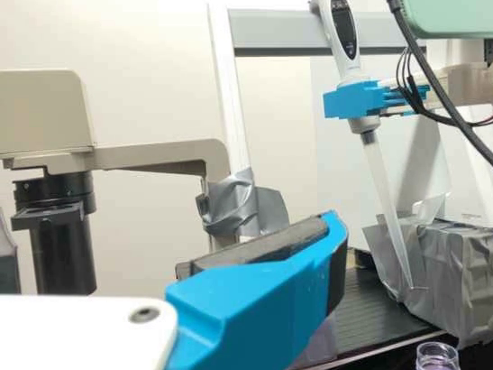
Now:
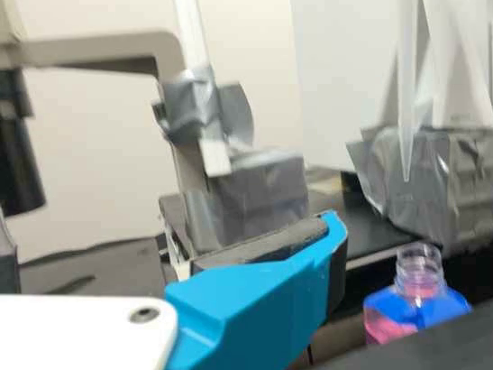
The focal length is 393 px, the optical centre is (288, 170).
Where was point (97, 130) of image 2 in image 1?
[121, 196]
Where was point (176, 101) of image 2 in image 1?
[219, 199]
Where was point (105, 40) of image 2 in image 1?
[165, 147]
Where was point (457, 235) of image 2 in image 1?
[471, 329]
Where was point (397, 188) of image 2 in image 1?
[412, 276]
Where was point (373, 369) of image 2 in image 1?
out of view
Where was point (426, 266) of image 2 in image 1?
[444, 365]
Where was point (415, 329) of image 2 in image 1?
out of view
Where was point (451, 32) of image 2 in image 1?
[460, 140]
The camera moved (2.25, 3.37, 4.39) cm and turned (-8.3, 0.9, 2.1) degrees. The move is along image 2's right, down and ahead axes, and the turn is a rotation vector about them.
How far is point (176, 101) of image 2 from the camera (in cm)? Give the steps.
In image 1: (219, 199)
Lens distortion: small
With the camera's turn undone = (219, 199) rotated by (8.3, -0.9, -2.1) degrees = (213, 145)
Disparity in y = 145 - 101 = 44 px
Pixels from centre = 145 - 170 = -25 px
Depth = (focal length × move down - pixels from centre × move ahead) / disparity = (393 × 3.37 - (-25) × 4.39) / 44 = (1324.41 - (-109.75)) / 44 = 1434.16 / 44 = 32.6 cm
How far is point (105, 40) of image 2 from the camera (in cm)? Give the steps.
In image 1: (165, 147)
Lens distortion: small
With the camera's turn undone = (165, 147) rotated by (8.3, -0.9, -2.1) degrees = (154, 94)
Disparity in y = 94 - 40 = 54 px
Pixels from centre = 94 - 170 = -76 px
Depth = (focal length × move down - pixels from centre × move ahead) / disparity = (393 × 3.37 - (-76) × 4.39) / 54 = (1324.41 - (-333.64)) / 54 = 1658.05 / 54 = 30.7 cm
